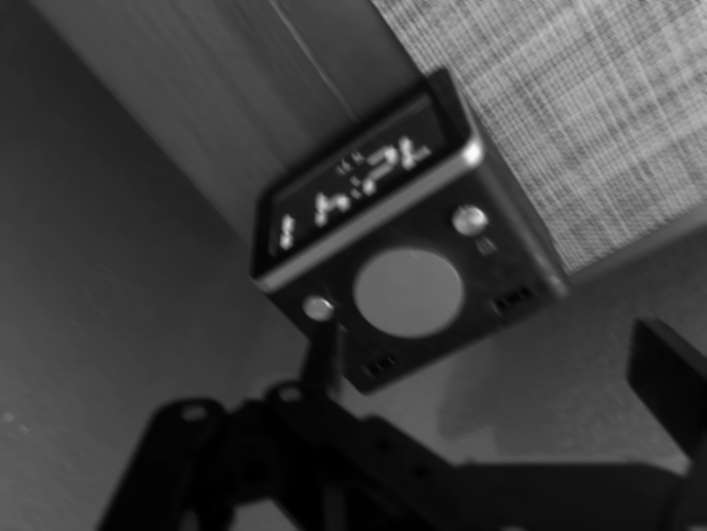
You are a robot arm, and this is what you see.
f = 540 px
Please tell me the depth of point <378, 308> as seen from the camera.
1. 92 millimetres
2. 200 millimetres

2.

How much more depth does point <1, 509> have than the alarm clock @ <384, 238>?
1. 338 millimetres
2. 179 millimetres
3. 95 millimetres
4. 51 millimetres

2.

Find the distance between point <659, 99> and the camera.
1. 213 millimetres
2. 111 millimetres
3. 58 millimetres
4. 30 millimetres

1.

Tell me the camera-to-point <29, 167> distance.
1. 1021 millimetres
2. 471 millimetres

2.

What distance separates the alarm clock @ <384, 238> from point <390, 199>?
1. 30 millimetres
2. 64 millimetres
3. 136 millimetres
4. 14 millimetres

4.

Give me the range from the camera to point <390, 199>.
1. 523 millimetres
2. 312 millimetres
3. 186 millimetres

3.

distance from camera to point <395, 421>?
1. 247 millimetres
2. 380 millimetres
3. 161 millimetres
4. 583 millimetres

2.

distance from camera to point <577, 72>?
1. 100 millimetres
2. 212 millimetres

2.

